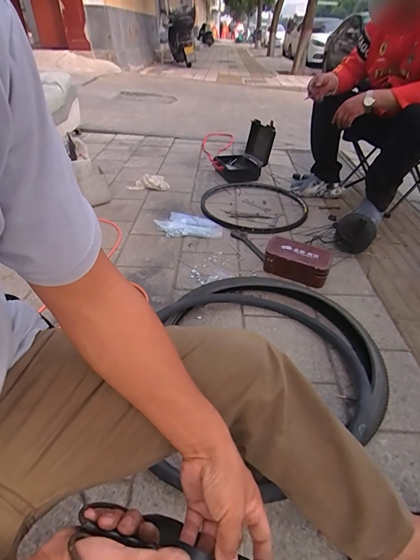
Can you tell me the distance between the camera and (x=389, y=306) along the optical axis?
42.79 inches

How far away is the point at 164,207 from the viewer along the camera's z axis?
163.4cm

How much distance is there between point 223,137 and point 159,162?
2.218 ft

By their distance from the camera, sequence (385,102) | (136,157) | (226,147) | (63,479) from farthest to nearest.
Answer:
(226,147) → (136,157) → (385,102) → (63,479)

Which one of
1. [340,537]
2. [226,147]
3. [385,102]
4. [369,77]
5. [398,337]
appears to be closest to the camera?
[340,537]

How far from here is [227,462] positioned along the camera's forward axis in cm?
37.7

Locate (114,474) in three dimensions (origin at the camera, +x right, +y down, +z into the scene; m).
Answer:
(-0.116, 0.237, 0.400)

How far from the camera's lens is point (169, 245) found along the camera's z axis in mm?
1380

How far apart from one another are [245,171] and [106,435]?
185.5cm

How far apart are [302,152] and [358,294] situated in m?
1.472

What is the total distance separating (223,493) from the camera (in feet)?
1.189

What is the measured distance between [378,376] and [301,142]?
2.075 metres

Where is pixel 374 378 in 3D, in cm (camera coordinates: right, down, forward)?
(40.6, 24.4, 80.4)

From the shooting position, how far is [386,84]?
1.314m

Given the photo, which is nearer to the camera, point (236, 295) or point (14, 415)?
point (14, 415)

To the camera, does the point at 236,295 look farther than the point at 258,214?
No

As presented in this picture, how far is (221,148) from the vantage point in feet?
7.974

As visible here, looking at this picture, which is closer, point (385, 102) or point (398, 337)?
point (398, 337)

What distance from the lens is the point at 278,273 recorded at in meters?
1.197

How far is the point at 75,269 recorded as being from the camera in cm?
30.8

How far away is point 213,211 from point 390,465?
4.102 feet

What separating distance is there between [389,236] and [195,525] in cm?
142.9

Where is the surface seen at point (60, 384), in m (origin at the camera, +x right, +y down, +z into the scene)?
(-0.181, 0.126, 0.394)
